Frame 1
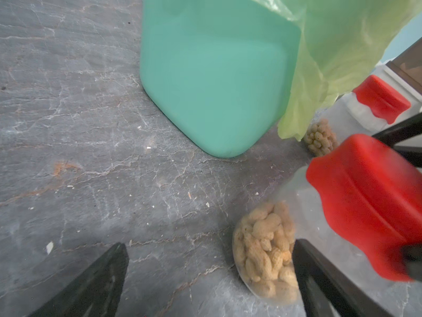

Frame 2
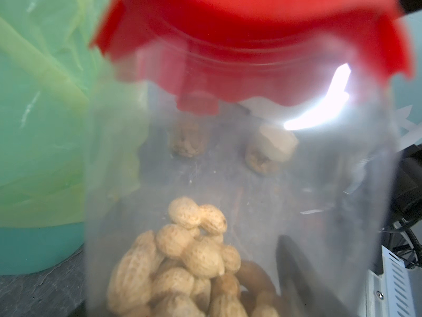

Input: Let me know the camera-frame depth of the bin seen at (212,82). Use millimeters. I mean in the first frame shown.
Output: Approximately 153 millimetres.
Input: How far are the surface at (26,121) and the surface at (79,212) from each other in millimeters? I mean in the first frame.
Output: My estimate is 95 millimetres.
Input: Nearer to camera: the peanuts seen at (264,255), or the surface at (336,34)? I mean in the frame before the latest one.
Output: The surface at (336,34) is closer.
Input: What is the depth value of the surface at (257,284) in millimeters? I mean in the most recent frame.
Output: Depth: 72 millimetres.
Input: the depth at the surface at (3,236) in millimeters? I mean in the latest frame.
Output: Looks like 114 millimetres.
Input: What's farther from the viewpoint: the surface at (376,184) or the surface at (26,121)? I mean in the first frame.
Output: The surface at (26,121).
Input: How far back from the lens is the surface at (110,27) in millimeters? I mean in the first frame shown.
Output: Looks like 278 millimetres.
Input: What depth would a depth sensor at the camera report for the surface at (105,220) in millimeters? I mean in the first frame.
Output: 141 millimetres or so.
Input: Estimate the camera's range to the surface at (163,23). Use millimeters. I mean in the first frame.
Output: Roughly 150 millimetres.
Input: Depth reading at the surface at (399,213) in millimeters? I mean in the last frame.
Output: Roughly 295 millimetres.
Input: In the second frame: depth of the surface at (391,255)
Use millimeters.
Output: Looks like 324 millimetres.
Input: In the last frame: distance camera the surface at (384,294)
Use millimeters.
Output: Estimated at 271 millimetres.
